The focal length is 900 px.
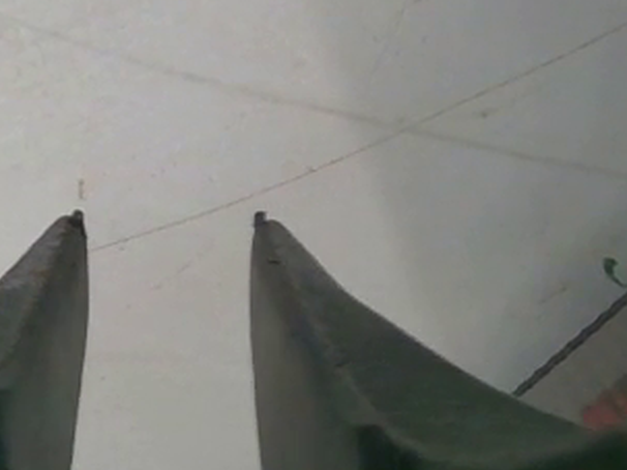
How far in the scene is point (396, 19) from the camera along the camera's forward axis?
25.0 centimetres

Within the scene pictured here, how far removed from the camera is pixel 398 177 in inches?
10.50

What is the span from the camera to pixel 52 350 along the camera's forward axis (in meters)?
0.100

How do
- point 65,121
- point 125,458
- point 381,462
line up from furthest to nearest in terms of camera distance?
point 125,458
point 65,121
point 381,462

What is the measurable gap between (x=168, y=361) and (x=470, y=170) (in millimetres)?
108

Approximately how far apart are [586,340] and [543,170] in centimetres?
6.1

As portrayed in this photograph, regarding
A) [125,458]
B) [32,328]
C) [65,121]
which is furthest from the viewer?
[125,458]

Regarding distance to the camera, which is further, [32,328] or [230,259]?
[230,259]

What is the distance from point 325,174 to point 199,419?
8.8cm

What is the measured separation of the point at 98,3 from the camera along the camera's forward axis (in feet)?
0.778

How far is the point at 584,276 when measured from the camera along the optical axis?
28.6 cm

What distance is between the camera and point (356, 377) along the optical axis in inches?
3.40

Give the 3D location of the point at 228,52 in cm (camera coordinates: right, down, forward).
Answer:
(-2.4, -5.1, 24.7)

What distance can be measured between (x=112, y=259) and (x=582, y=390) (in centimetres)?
13.1

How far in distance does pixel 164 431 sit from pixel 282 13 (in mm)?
136

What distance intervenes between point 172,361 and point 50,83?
0.094 metres

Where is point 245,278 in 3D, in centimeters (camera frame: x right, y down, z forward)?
(-2.1, 1.3, 27.2)

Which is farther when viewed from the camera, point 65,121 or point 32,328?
point 65,121

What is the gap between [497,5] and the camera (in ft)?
0.828

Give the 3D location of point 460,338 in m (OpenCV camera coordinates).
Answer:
(0.043, 0.031, 0.288)

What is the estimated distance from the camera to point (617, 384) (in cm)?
22.5

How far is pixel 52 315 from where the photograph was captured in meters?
0.102

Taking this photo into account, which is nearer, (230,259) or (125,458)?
(230,259)
